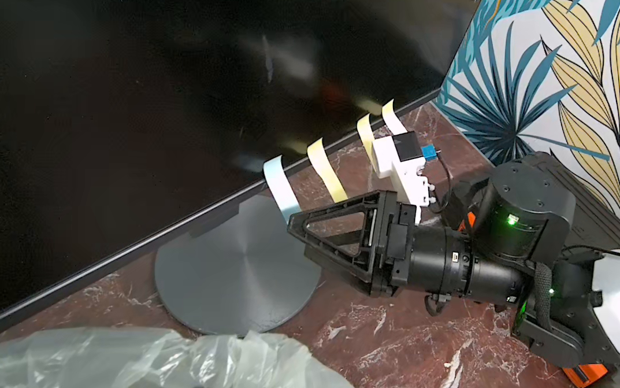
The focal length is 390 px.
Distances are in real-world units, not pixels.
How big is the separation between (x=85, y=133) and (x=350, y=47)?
203 mm

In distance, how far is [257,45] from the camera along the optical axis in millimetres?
275

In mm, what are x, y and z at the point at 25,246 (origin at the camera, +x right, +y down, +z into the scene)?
(-156, 27, 270)

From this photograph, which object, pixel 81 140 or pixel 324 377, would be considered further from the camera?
pixel 81 140

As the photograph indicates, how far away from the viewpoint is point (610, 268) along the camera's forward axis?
0.264m

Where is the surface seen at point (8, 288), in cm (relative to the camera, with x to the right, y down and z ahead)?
(-17.2, 5.2, 28.4)

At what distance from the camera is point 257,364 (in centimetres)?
19.0

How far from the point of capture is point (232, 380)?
0.188m

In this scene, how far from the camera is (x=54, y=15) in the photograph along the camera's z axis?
0.194m

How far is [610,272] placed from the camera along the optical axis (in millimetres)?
261

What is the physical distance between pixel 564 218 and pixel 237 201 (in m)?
0.283

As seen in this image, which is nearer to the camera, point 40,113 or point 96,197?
point 40,113

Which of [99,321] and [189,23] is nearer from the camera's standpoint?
[189,23]

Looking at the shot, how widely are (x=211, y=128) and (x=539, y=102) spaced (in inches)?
25.59

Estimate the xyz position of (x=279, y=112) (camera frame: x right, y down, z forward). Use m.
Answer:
(-0.021, -0.064, 0.339)

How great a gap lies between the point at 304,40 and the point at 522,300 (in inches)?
10.69

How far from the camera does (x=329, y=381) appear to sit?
19.0 centimetres

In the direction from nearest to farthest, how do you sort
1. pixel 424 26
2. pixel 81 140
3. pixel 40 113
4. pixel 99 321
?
pixel 40 113
pixel 81 140
pixel 424 26
pixel 99 321

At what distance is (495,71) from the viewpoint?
751mm

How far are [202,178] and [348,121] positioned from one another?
0.562 feet

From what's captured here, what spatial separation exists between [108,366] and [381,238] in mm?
174

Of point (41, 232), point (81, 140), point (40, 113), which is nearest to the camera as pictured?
point (40, 113)

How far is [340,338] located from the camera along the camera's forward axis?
490 mm
